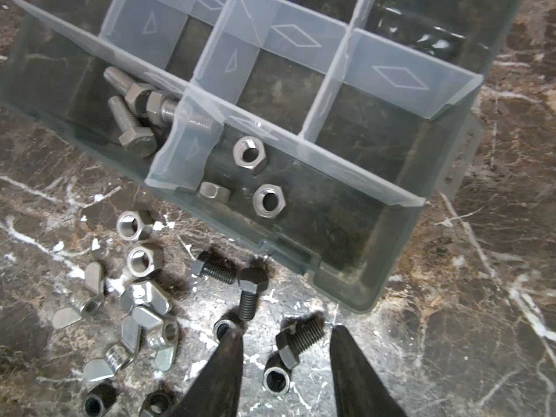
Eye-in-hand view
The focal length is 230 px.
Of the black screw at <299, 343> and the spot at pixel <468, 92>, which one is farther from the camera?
The black screw at <299, 343>
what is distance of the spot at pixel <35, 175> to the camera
Around 23.3 centimetres
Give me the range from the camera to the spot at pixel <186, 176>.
Around 17.5 centimetres
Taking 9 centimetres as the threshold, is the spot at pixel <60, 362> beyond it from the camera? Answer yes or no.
Yes
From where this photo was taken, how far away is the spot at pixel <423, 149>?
Around 16.0 centimetres
